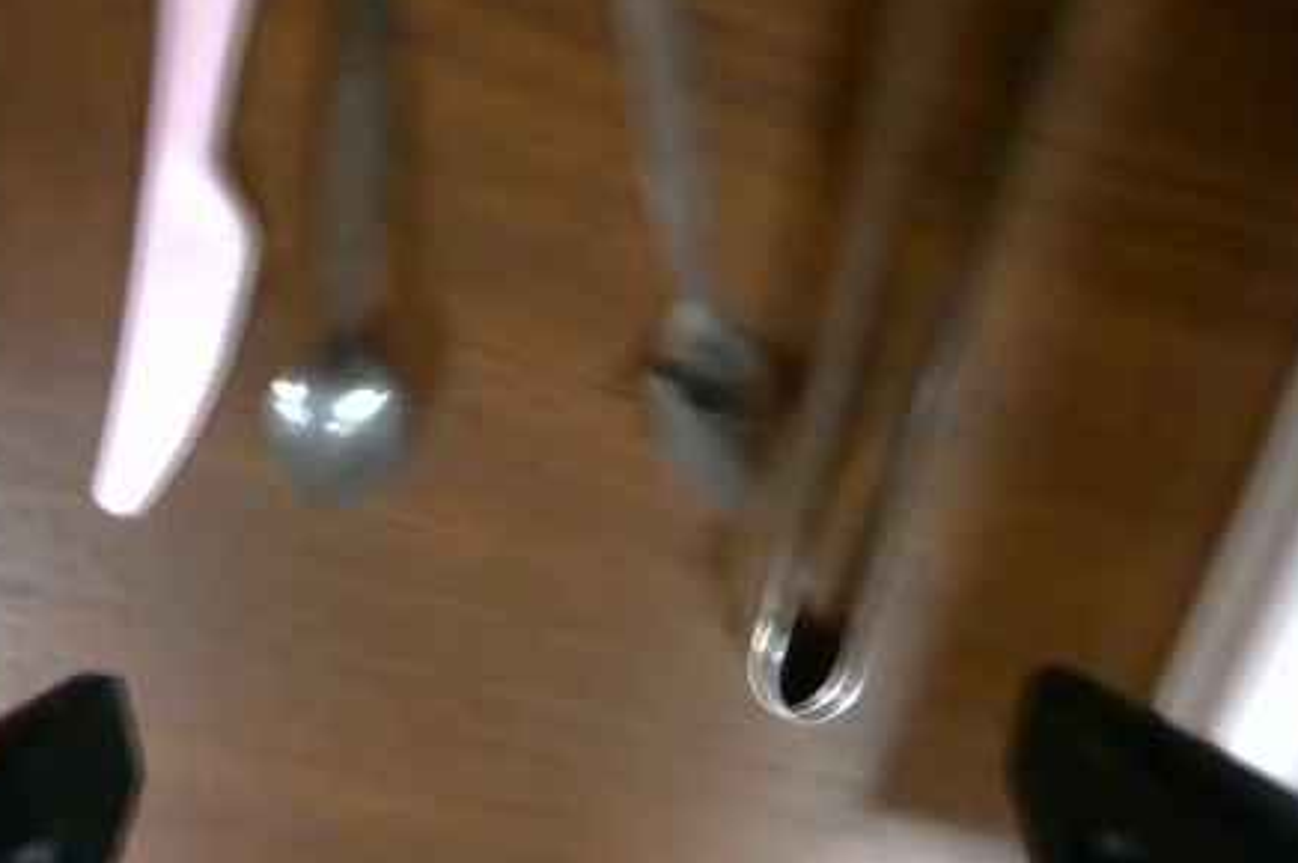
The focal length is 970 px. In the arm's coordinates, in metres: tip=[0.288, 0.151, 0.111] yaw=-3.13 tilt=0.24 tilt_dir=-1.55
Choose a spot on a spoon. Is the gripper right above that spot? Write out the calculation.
Spoon: at (334, 403)
Where the gripper would land: (578, 420)
Offset right in the picture: about -0.053 m
Offset up in the picture: about 0.004 m
Picture right, in the arm's axes = (cos(yaw), sin(yaw)) = (cos(-3.13), sin(-3.13)) = (-1.000, -0.012)
Picture up, in the arm's axes = (-sin(yaw), cos(yaw)) = (0.012, -1.000)
Move = offset right * picture right + offset up * picture up = -0.053 * (-1.000, -0.012) + 0.004 * (0.012, -1.000) = (0.053, -0.003) m
Target = tip + move = (0.288, 0.151) + (0.053, -0.003) = (0.341, 0.148) m
Distance to move = sqrt(0.053^2 + (-0.003)^2) = 0.053 m
Lined up (within 0.02 m)? 0.053 >= 0.02, so no
